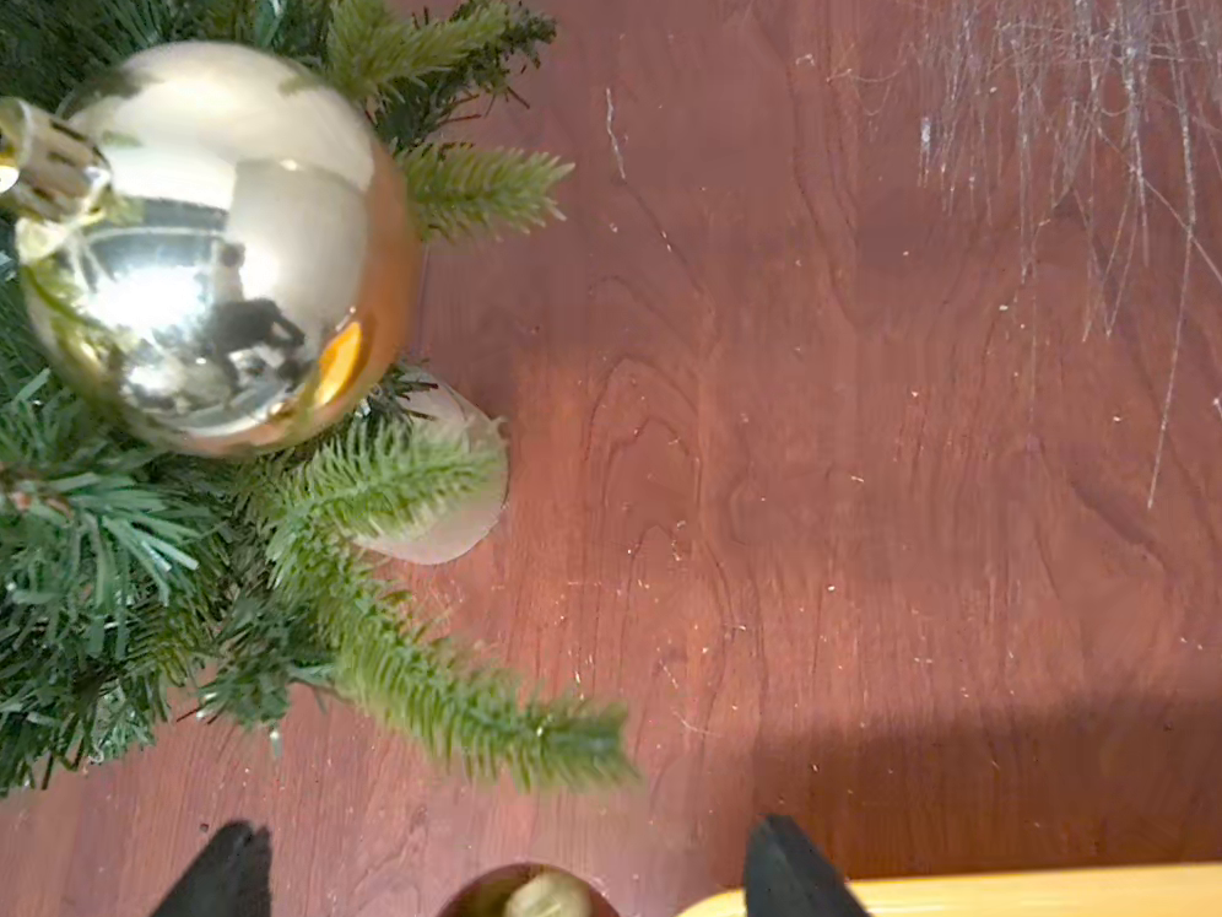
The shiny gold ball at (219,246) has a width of 5.3 cm.
